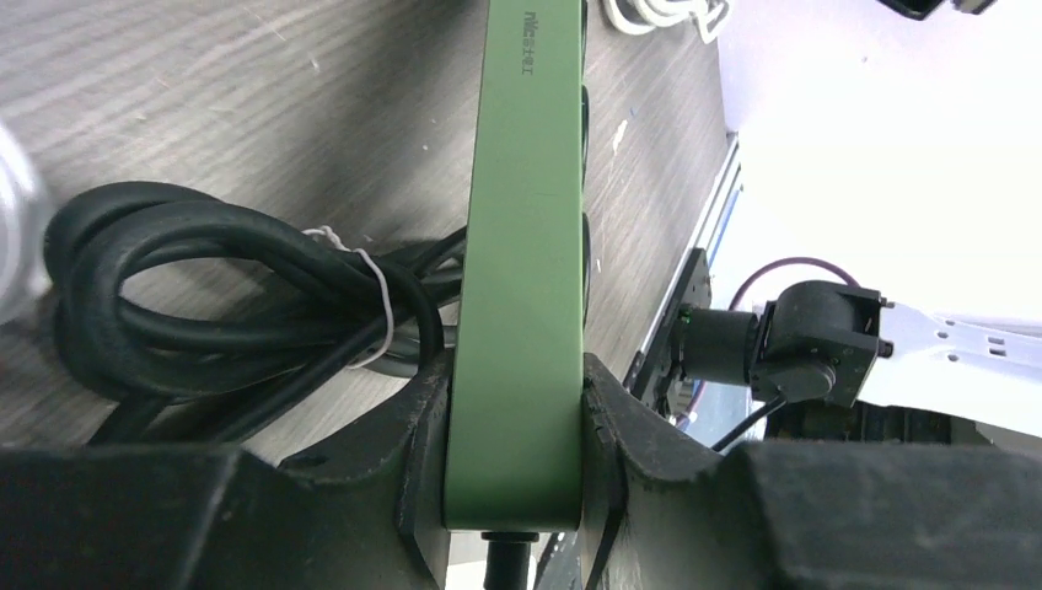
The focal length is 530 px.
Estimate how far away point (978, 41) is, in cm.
47.7
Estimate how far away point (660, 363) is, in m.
0.43
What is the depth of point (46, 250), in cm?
10.5
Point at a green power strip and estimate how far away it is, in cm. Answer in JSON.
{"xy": [511, 470], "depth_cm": 10.6}
